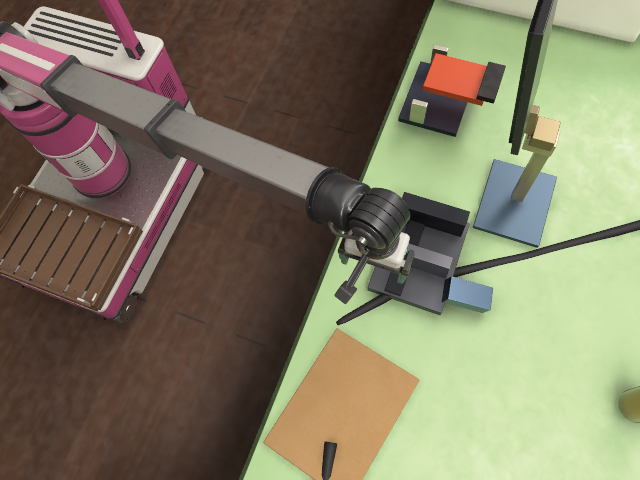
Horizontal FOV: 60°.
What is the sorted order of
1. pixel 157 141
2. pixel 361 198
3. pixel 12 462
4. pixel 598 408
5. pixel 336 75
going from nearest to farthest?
1. pixel 361 198
2. pixel 157 141
3. pixel 598 408
4. pixel 12 462
5. pixel 336 75

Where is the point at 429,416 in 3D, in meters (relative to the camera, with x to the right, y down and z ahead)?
(0.238, 0.384, 1.207)

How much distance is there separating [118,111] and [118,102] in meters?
0.03

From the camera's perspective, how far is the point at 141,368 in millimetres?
2102

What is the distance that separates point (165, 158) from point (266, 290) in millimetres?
649

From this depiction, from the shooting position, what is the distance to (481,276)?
4.330ft

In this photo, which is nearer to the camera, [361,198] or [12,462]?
[361,198]

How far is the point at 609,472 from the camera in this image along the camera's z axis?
1.14 metres

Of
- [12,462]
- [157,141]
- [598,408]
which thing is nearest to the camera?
[157,141]

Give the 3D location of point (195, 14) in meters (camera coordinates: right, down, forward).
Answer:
(-0.622, -1.127, 2.769)

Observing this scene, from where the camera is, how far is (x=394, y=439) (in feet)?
3.92

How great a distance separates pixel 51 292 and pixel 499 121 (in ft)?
5.13

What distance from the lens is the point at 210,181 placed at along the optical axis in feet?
7.86

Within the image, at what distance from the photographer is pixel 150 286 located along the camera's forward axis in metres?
2.23

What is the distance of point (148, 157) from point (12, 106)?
0.61 meters

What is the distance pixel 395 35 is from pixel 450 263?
1728 mm

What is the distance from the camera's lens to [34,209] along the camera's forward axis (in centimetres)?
211.2

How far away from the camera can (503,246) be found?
4.412 feet

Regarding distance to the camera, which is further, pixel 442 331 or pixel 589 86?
pixel 589 86

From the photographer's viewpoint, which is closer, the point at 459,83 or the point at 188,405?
the point at 459,83

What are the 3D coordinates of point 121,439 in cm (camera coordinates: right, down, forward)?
(-71.9, 72.2, 200.7)

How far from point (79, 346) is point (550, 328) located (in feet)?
5.65

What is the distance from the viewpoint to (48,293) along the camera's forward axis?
6.573 feet
